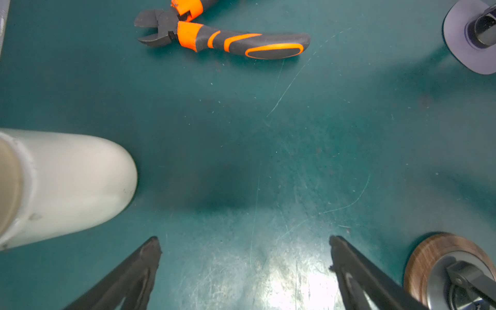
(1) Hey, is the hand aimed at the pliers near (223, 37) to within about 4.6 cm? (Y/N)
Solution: N
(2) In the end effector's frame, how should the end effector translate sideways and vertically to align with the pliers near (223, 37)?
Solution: left by 1.7 cm, then up by 10.2 cm
